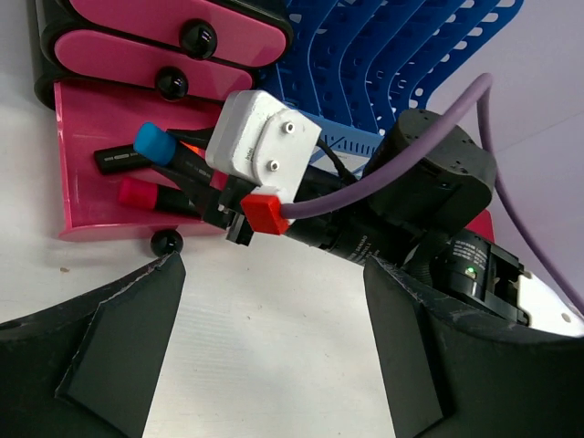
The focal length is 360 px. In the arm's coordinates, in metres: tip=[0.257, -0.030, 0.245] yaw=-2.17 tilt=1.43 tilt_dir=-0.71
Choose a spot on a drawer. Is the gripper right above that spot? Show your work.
Drawer: pixel (252, 34)
Going straight down, the gripper lands at: (118, 342)
Offset right in the image ≈ 0.013 m
Offset up in the image ≈ 0.234 m
Image right, in the arm's axes = (cos(yaw), sin(yaw)) = (cos(-2.17), sin(-2.17)) = (-0.564, -0.826)
Image up, in the arm's axes = (-sin(yaw), cos(yaw)) = (0.826, -0.564)
Move = offset right · image right + offset up · image up = 0.013 · (-0.564, -0.826) + 0.234 · (0.826, -0.564) = (0.186, -0.143) m
Target = tip + move = (0.257, -0.030) + (0.186, -0.143) = (0.443, -0.173) m
Distance to move = √(0.186² + (-0.143)²) = 0.235 m
Lined up (within 0.02 m)? 0.235 ≥ 0.02, so no
